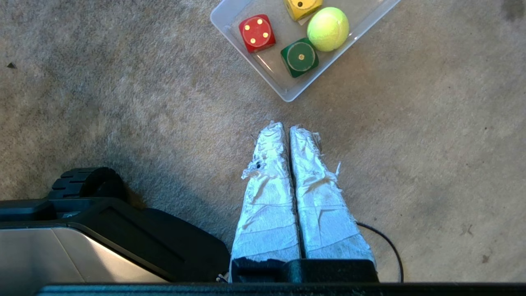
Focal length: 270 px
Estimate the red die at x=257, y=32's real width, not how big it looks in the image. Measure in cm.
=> roughly 4.9cm
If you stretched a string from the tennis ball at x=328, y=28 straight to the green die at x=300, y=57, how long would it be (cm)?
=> roughly 5.9cm
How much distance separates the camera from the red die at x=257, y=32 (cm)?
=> roughly 41.5cm
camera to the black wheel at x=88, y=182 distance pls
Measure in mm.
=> roughly 438mm
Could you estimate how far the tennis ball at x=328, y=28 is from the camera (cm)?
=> roughly 40.2cm
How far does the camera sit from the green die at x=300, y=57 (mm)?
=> roughly 421mm
